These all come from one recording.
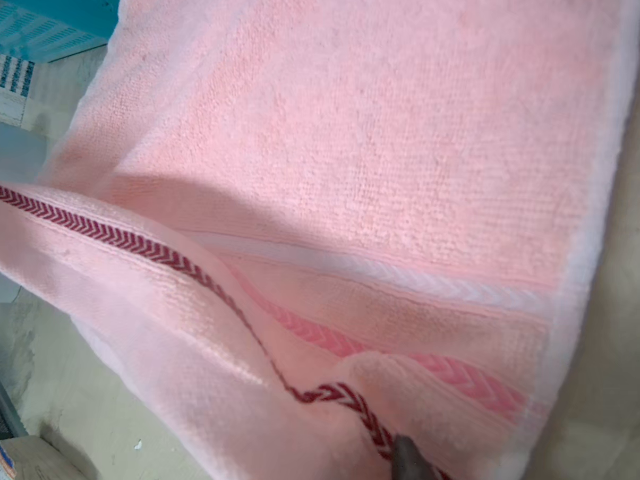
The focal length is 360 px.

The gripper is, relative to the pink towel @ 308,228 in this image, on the right.
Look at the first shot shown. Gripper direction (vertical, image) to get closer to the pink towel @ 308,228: up.
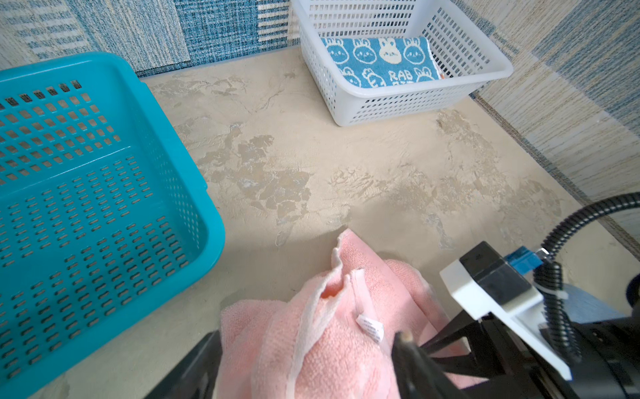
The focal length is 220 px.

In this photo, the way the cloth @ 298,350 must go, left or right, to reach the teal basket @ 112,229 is left.
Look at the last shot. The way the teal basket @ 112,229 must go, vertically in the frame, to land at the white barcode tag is down.
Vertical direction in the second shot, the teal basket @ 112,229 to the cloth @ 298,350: down.
